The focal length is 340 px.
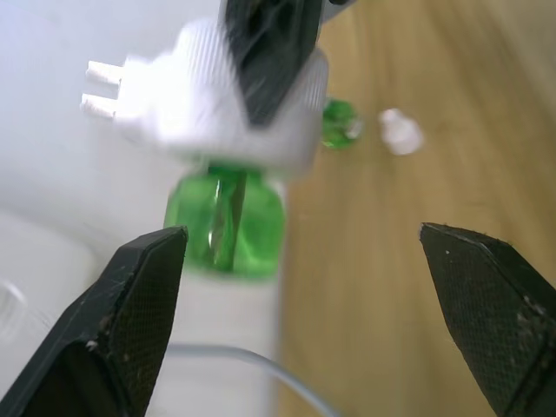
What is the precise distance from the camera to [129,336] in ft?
0.206

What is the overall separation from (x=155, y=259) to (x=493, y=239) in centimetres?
7.6

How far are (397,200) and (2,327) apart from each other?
31.0cm

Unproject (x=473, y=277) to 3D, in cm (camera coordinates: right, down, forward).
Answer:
(4.3, 1.6, 7.5)

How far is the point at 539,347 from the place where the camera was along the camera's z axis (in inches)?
2.34

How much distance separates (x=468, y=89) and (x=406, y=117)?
0.061m

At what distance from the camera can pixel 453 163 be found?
293mm

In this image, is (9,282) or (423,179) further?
(423,179)

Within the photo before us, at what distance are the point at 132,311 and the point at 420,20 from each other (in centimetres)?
45.6

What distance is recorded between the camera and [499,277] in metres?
0.066

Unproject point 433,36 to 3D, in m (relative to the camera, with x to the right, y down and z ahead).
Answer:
(0.172, -0.190, 0.377)

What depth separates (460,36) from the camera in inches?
13.79

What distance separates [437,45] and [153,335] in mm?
410

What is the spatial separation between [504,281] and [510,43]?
13.33 inches

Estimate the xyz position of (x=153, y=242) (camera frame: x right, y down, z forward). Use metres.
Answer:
(-0.029, 0.008, 0.078)

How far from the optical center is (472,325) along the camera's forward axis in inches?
2.94

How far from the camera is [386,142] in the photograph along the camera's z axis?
35.3 centimetres

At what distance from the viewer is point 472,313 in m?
0.075

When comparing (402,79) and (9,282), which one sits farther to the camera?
(402,79)

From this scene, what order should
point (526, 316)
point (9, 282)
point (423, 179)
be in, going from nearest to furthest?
point (526, 316)
point (9, 282)
point (423, 179)

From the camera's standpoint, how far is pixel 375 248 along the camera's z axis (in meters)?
0.309

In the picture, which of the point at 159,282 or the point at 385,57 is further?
the point at 385,57

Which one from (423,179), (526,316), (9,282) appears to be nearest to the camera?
(526,316)
